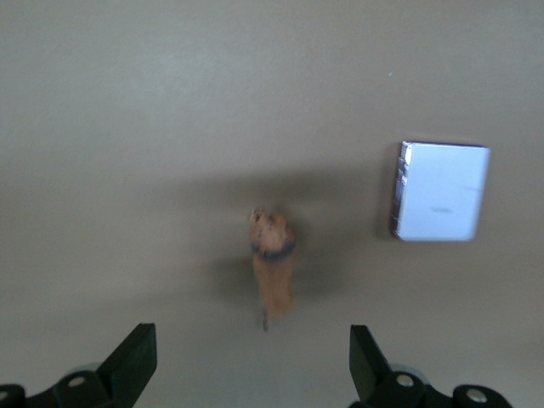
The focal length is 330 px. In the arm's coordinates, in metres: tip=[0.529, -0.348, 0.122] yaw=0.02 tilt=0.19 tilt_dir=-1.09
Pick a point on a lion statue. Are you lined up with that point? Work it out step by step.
Lion statue: pixel (274, 269)
Where the gripper would land: (249, 243)
Error right in the image ≈ 0.017 m
Error up in the image ≈ -0.002 m
Image right, in the arm's axes = (cos(yaw), sin(yaw)) = (cos(0.02), sin(0.02)) = (1.000, 0.020)
Image up, in the arm's axes = (-sin(yaw), cos(yaw)) = (-0.020, 1.000)
Move = error right · image right + error up · image up = 0.017 · (1.000, 0.020) + (-0.002) · (-0.020, 1.000) = (0.017, -0.002) m
Target = tip + move = (0.529, -0.348) + (0.017, -0.002) = (0.546, -0.350) m
Length of the move = √(0.017² + (-0.002)²) = 0.017 m
Lined up (within 0.02 m)? 0.017 < 0.02, so yes
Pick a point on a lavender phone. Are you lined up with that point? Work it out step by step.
Lavender phone: pixel (440, 192)
Where the gripper would land: (249, 243)
Error right in the image ≈ 0.159 m
Error up in the image ≈ 0.041 m
Image right, in the arm's axes = (cos(yaw), sin(yaw)) = (cos(0.02), sin(0.02)) = (1.000, 0.020)
Image up, in the arm's axes = (-sin(yaw), cos(yaw)) = (-0.020, 1.000)
Move = error right · image right + error up · image up = 0.159 · (1.000, 0.020) + 0.041 · (-0.020, 1.000) = (0.158, 0.044) m
Target = tip + move = (0.529, -0.348) + (0.158, 0.044) = (0.687, -0.304) m
Length of the move = √(0.158² + 0.044²) = 0.164 m
Lined up (within 0.02 m)? 0.164 ≥ 0.02, so no
